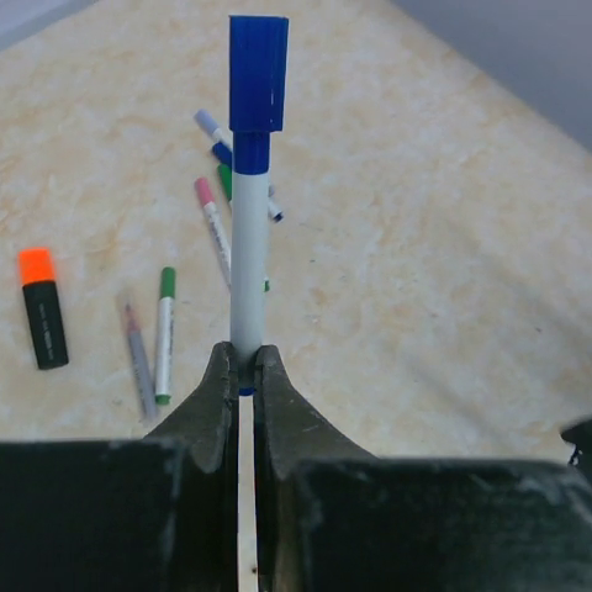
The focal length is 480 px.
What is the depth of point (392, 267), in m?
0.493
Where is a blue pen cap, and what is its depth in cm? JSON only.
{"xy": [259, 37], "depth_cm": 9.6}
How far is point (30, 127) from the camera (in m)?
0.478
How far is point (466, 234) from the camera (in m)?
0.526
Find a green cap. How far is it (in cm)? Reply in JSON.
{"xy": [169, 274], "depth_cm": 43.7}
